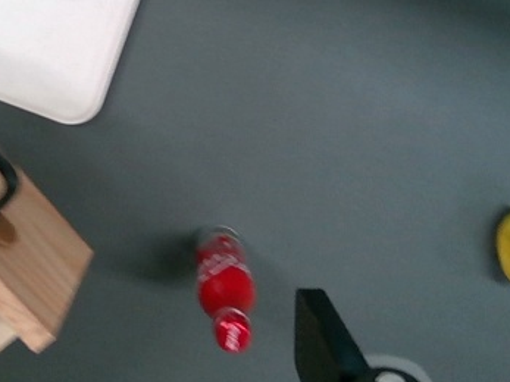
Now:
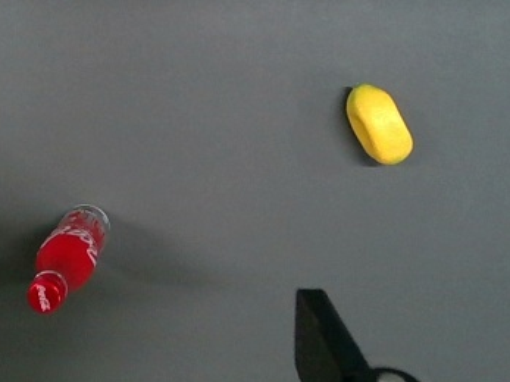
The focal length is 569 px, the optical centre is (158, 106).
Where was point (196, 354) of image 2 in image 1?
out of view
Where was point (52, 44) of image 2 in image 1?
[253, 68]
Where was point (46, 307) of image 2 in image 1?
[231, 346]
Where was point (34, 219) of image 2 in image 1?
[171, 223]
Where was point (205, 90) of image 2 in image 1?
[378, 161]
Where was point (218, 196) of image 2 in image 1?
[350, 260]
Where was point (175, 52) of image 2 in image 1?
[366, 117]
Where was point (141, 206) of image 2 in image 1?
[277, 246]
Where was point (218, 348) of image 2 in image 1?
out of view
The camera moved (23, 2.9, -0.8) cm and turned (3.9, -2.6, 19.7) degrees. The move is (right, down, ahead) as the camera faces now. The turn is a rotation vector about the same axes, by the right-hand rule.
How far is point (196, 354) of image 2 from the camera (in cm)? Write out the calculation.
Same point in image 1: out of view, so can't triangulate
Depth ≈ 63.1 cm
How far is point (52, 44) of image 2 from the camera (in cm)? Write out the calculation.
Same point in image 1: (253, 68)
Lens distortion: small
With the camera's turn undone = (253, 68) rotated by (-3.9, 2.6, -19.7) degrees = (267, 72)
Disparity in x = 267 - 52 = 215 px
Pixels from centre = 267 - 158 = 109 px
Depth = (focal length · move right - pixels from centre · move ahead) / disparity = (569 · 23 - 109 · (-0.8)) / 215 = (13087 - (-87.2)) / 215 = 13174.2 / 215 = 61.3 cm
